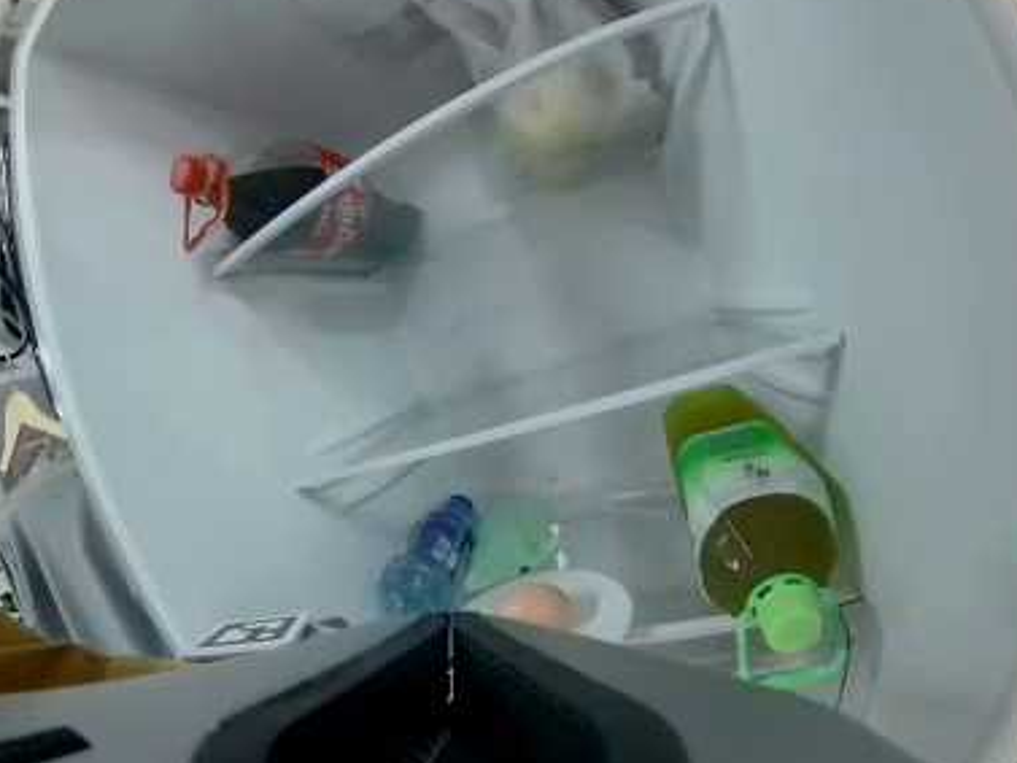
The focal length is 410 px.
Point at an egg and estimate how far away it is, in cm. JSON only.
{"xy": [538, 605], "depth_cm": 28.3}
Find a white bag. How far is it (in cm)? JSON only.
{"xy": [586, 114], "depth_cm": 28.1}
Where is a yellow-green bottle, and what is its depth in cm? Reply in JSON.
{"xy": [753, 494], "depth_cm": 20.2}
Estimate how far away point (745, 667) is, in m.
0.187
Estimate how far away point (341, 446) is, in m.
0.410
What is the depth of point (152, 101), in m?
0.263
